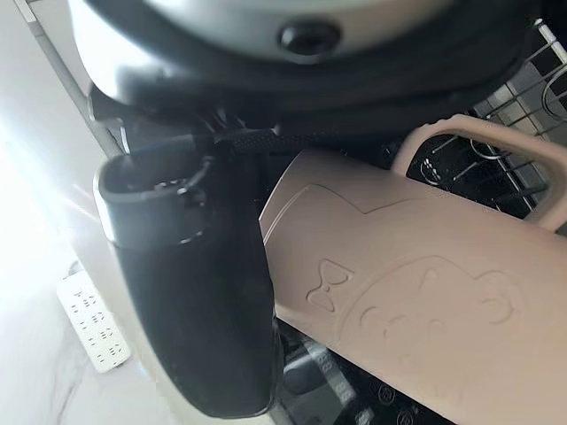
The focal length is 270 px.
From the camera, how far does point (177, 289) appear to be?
0.215 feet

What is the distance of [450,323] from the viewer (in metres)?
0.076

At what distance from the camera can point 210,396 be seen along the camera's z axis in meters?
0.082

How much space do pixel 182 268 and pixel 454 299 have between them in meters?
0.074

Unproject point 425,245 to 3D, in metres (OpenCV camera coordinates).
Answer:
(0.042, 0.007, 0.079)

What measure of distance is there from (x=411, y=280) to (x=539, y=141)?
0.242 feet

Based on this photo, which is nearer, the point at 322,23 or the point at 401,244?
the point at 322,23

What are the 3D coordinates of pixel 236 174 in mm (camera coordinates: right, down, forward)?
(-11, -12, 66)

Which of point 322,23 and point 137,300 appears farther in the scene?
point 137,300

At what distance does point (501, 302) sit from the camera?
2.97 inches

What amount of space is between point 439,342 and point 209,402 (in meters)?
0.071

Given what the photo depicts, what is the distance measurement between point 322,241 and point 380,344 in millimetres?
35

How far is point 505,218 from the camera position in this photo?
3.42 inches

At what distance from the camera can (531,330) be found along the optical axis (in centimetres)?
7.3

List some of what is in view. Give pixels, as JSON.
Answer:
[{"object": "beige mug", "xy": [416, 320]}]

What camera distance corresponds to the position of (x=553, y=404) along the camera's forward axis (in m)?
0.070

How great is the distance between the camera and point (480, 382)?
0.074m
